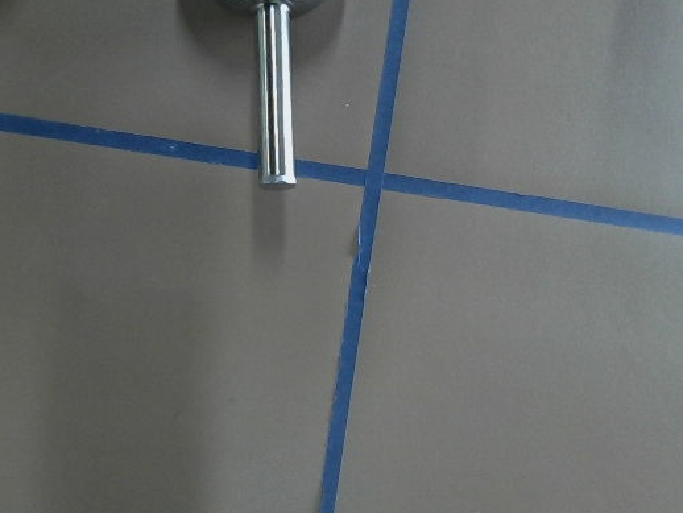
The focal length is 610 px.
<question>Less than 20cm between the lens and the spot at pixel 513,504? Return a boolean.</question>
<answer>False</answer>
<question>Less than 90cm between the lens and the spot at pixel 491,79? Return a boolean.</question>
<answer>True</answer>
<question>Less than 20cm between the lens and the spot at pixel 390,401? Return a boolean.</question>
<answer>False</answer>
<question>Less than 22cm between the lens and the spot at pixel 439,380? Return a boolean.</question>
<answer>False</answer>
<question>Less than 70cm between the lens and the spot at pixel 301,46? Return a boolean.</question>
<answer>True</answer>
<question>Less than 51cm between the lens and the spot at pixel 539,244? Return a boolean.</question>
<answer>True</answer>
